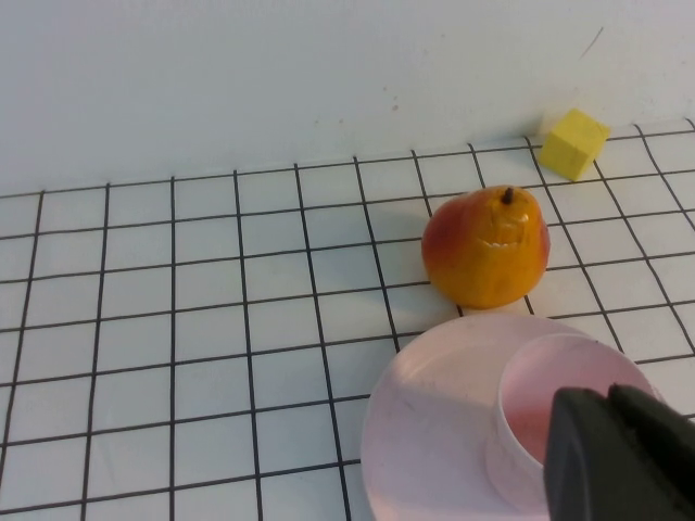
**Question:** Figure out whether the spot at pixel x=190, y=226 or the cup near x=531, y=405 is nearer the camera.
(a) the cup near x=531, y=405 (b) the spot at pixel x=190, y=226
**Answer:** a

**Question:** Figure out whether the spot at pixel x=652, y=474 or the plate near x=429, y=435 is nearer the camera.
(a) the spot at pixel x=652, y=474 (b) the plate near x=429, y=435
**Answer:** a

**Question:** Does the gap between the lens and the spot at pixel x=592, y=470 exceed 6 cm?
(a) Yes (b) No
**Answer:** a

